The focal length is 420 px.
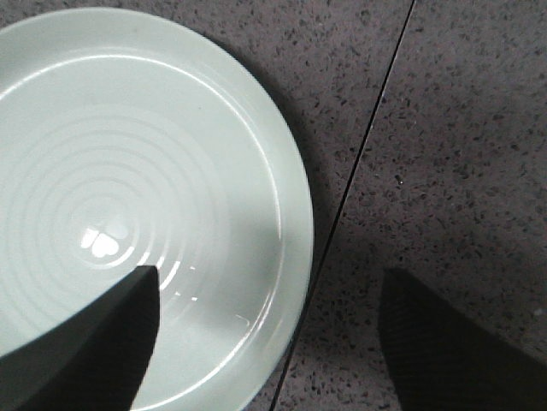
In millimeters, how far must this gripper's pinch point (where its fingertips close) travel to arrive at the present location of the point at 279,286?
66

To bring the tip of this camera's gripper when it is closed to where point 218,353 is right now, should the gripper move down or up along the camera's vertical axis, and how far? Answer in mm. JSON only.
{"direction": "down", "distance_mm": 40}

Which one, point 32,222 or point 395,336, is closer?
point 395,336

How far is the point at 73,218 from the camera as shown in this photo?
0.193 m

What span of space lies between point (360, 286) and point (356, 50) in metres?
0.106

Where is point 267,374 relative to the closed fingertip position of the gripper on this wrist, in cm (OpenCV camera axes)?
(-0.2, 4.5, 5.3)

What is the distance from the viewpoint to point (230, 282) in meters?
0.187

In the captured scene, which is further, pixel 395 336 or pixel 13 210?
pixel 13 210

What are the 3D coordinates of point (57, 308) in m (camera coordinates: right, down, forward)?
(-0.096, 0.052, 0.190)

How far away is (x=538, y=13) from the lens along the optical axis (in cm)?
19.2

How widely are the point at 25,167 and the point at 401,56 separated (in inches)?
7.02

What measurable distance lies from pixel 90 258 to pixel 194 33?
0.109 metres

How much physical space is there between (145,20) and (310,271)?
12.7 centimetres

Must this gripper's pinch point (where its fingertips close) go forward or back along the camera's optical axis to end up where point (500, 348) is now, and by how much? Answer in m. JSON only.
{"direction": "back", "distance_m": 0.041}

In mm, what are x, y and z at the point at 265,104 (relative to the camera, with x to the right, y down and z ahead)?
(-3, -37, 183)

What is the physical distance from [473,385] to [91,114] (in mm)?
183

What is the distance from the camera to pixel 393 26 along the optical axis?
195mm

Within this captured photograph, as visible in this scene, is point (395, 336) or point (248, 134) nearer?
point (395, 336)

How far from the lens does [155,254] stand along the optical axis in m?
0.190

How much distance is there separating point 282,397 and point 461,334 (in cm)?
12.2

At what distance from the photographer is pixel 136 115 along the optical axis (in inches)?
7.67

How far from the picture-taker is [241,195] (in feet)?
0.621

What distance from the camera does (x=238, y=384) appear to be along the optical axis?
6.98 inches

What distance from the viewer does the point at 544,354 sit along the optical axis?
0.179 meters

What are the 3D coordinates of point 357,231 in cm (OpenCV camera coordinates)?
(3.8, 1.8, 18.8)
